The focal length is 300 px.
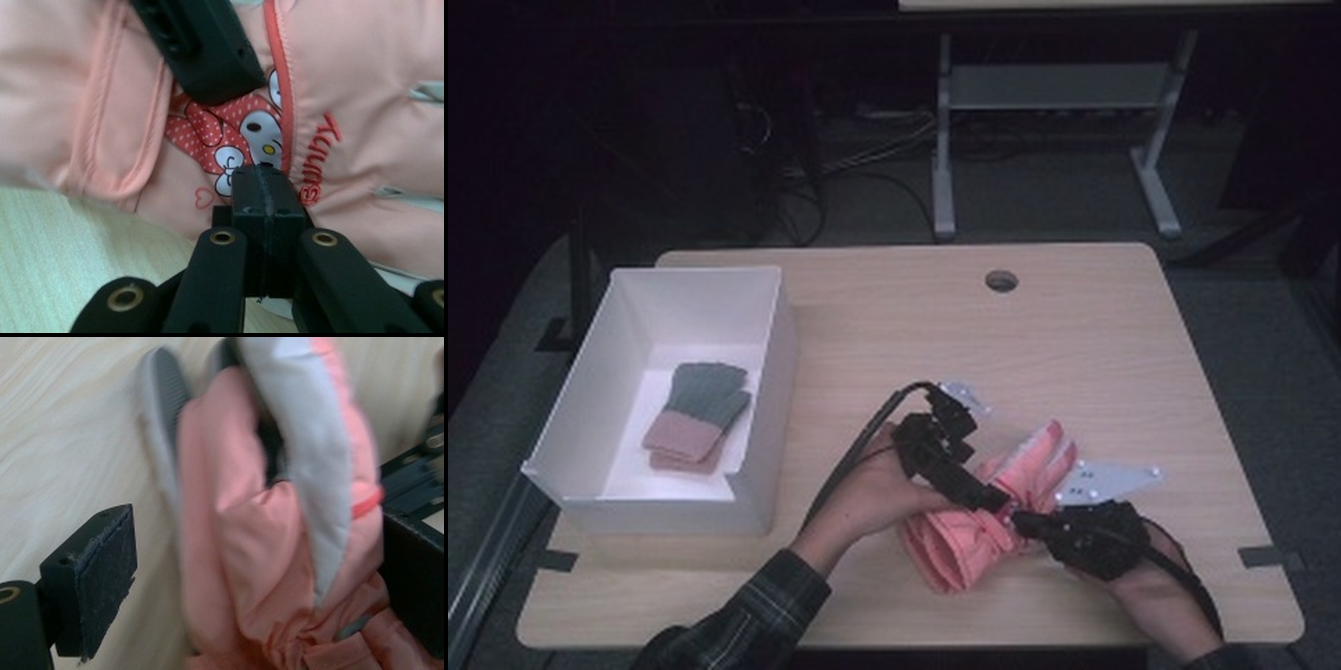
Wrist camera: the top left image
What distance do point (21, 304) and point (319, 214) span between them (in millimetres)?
131

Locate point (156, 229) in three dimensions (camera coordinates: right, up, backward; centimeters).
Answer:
(-3.1, -3.0, -14.2)

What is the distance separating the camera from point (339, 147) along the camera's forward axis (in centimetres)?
9.7

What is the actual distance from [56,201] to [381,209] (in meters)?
0.150

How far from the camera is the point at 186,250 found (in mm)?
135

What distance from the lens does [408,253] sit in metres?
0.097

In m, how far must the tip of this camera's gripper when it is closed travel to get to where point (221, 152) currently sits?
0.018

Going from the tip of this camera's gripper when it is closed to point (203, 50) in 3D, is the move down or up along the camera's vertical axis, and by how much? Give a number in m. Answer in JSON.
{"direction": "up", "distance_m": 0.041}

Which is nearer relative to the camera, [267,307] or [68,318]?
[267,307]

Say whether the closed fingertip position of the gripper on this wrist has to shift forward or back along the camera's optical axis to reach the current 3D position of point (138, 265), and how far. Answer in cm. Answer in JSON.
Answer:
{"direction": "forward", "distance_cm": 2.2}

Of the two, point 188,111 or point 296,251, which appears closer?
point 296,251

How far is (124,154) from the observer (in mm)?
92

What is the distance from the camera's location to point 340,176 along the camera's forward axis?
0.102 meters

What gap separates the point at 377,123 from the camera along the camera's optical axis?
0.310 ft

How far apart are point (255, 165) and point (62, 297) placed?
10.3cm

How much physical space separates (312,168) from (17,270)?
13.9 centimetres

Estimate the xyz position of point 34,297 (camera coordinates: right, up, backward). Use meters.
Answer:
(-0.082, -0.057, -0.132)

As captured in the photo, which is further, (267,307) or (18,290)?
(18,290)

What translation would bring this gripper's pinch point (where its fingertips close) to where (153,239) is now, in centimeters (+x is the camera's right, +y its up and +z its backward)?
(-4.2, -2.7, -2.8)

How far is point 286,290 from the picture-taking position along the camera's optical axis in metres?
0.079

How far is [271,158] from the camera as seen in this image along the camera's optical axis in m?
0.105

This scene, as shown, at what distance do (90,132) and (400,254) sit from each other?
10.5 centimetres

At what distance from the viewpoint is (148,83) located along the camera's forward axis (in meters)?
0.114

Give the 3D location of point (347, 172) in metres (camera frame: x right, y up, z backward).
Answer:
(0.042, -0.002, -0.101)

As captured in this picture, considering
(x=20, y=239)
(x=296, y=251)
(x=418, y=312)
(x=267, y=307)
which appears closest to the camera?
(x=418, y=312)

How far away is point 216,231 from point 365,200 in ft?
0.204

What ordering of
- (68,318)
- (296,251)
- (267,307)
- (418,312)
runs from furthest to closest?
(68,318) > (267,307) > (296,251) > (418,312)
